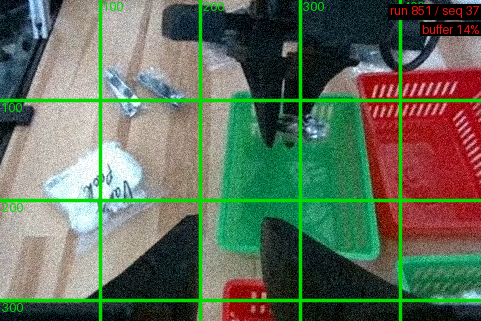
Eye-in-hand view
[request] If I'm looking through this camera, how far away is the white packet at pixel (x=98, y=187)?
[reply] ~13.4 inches.
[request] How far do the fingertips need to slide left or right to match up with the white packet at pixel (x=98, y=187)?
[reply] Left by 4.0 inches.
